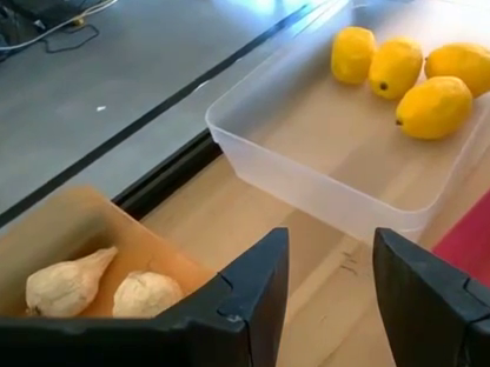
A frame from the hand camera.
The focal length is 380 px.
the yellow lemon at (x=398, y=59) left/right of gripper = right
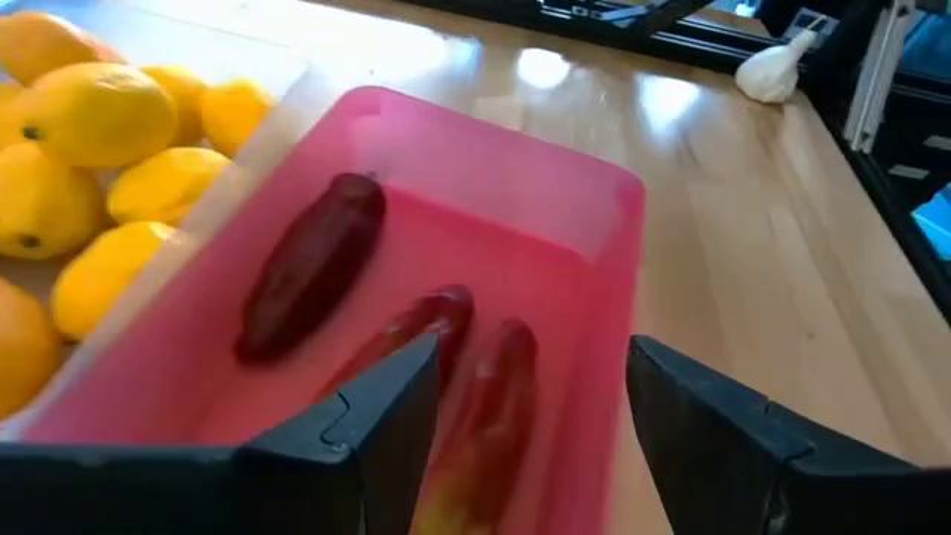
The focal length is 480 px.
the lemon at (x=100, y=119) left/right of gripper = left
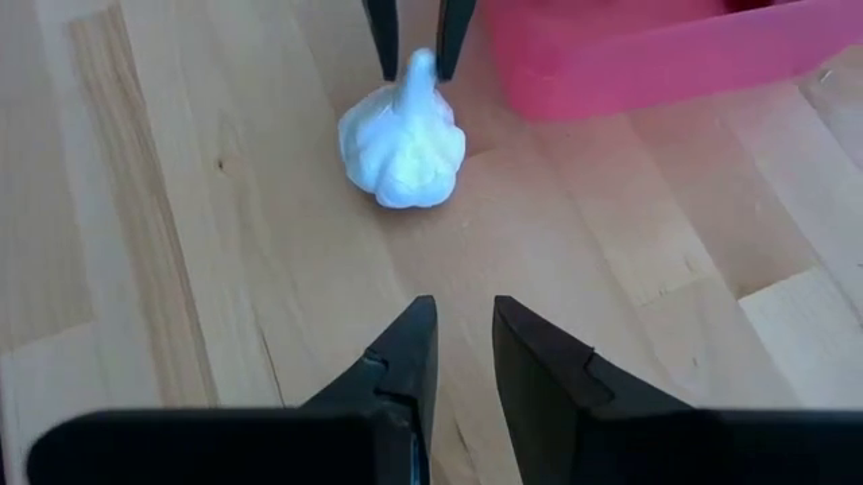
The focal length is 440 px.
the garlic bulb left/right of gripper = left
